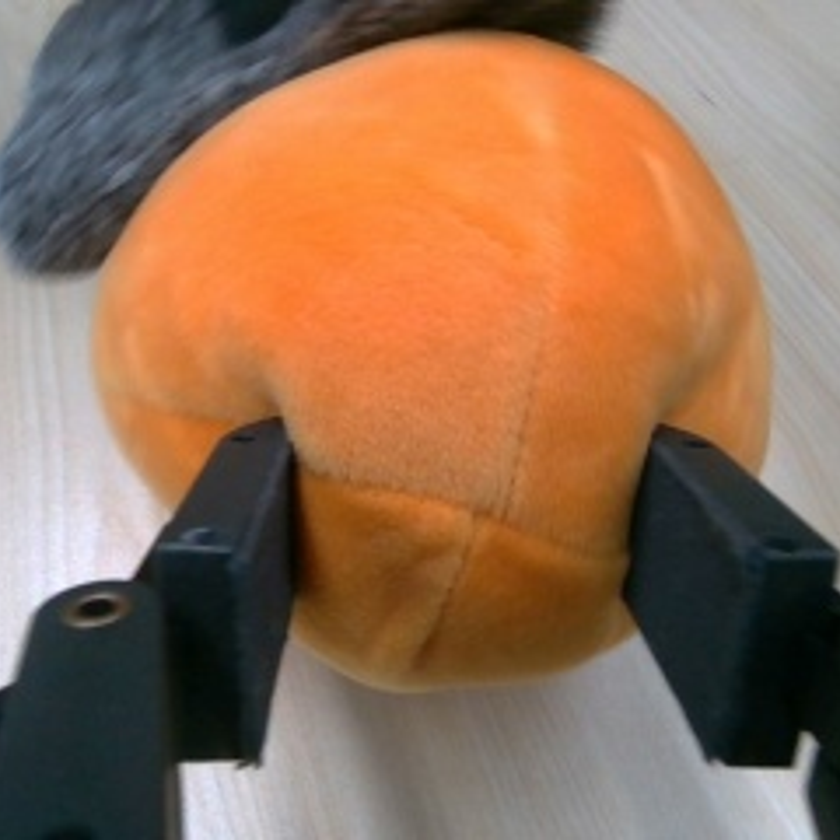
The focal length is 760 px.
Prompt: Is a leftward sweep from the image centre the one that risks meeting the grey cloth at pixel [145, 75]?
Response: Yes.

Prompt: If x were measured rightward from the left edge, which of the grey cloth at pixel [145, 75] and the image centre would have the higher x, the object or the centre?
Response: The centre.

